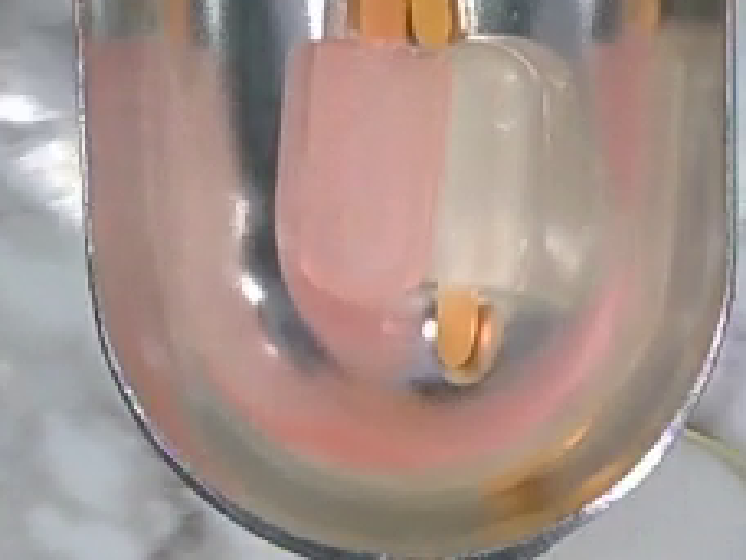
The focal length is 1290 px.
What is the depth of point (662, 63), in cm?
11.5
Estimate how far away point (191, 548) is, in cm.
28.7
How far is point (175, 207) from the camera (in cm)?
11.5
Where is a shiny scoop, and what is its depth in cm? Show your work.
Location: (407, 54)
Opposite edges: (84, 103), (729, 91)
Size in the image = √((729 - 84)² + (103 - 91)²) = 645 px
Actual size ≈ 5.9 cm
Depth = focal length × actual size / size in the image = 1290 × 5.9 / 645 = 11.8 cm
